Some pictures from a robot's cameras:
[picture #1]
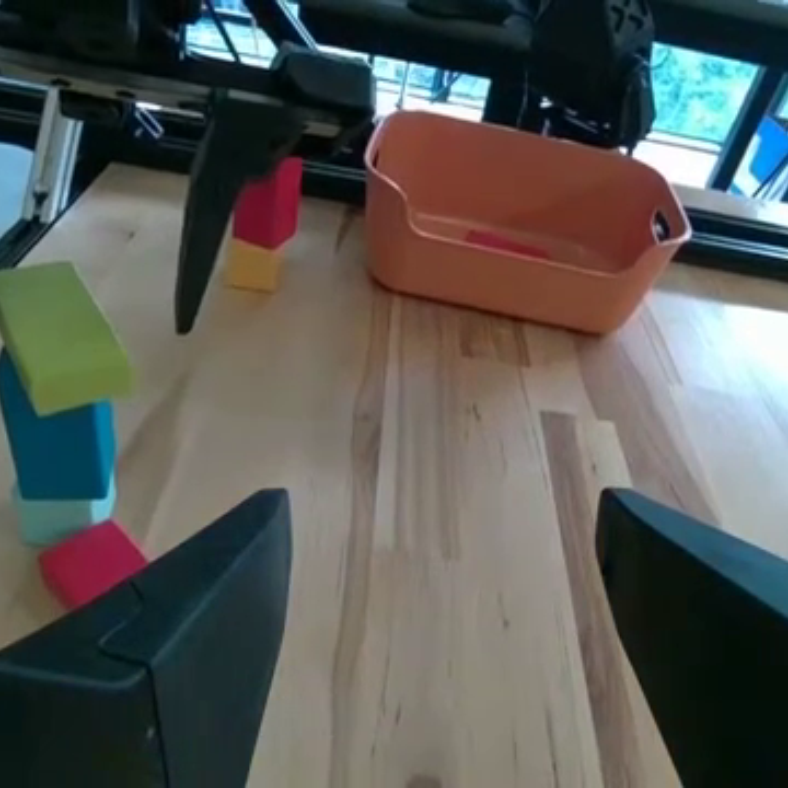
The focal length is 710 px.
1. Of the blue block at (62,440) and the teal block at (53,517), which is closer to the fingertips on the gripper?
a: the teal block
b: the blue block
b
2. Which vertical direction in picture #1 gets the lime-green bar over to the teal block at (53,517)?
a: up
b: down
b
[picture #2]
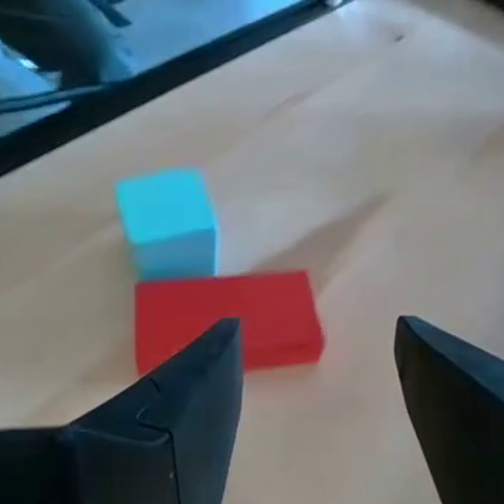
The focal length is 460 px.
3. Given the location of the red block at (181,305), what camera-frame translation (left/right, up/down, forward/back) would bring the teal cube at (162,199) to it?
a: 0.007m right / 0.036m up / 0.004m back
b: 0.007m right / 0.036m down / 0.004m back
b
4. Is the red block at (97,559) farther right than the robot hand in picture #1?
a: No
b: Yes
a
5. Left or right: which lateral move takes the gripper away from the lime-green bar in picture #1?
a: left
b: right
b
